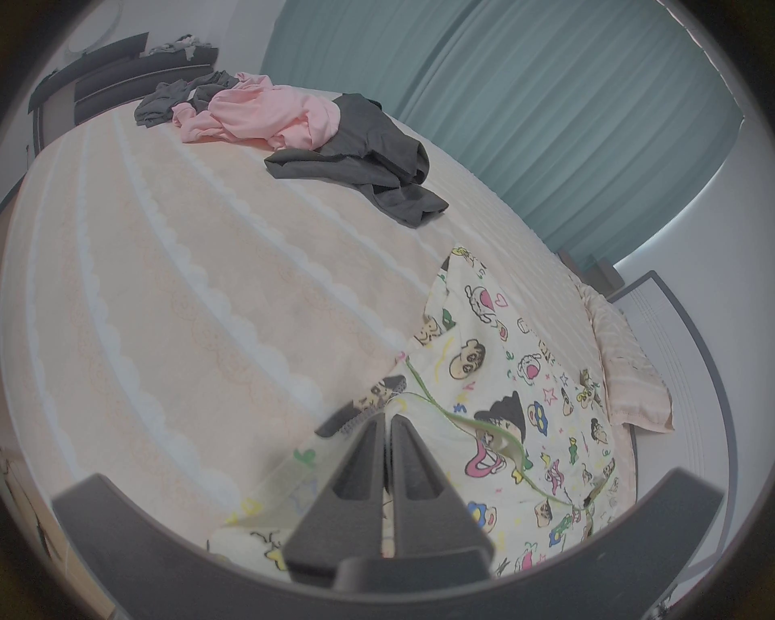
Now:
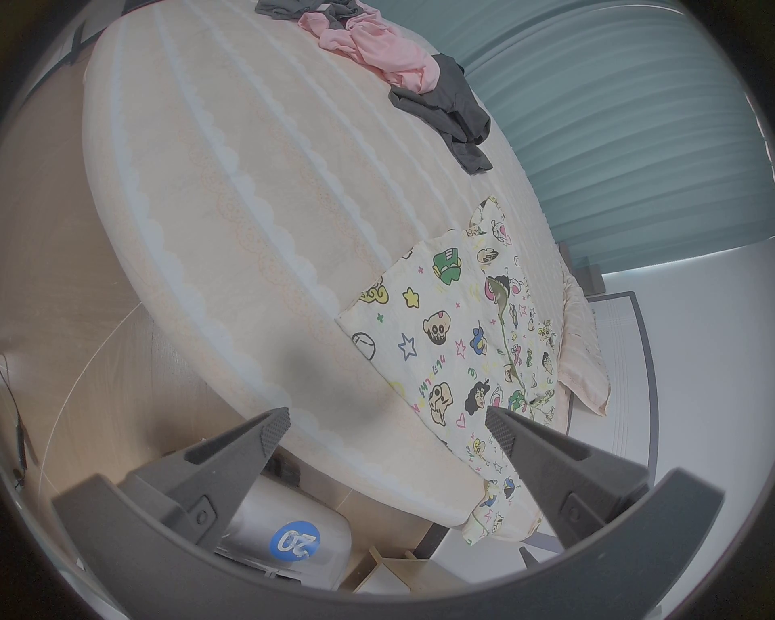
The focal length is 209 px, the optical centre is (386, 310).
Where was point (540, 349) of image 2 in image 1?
[586, 419]
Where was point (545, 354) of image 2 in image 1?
[593, 421]
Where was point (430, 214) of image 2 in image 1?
[326, 347]
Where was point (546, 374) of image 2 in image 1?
[600, 446]
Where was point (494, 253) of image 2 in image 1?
[480, 348]
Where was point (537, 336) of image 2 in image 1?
[577, 410]
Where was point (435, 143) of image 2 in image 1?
[345, 204]
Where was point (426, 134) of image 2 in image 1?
[328, 198]
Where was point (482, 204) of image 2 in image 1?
[444, 265]
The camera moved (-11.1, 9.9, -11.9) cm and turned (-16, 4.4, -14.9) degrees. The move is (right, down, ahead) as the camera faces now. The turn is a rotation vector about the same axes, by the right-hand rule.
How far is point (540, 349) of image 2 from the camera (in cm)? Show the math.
Same point in image 1: (586, 419)
Lens distortion: too large to triangulate
Depth by eye ≈ 46.6 cm
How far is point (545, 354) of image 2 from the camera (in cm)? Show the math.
Same point in image 1: (593, 421)
Lens distortion: too large to triangulate
Depth by eye ≈ 46.8 cm
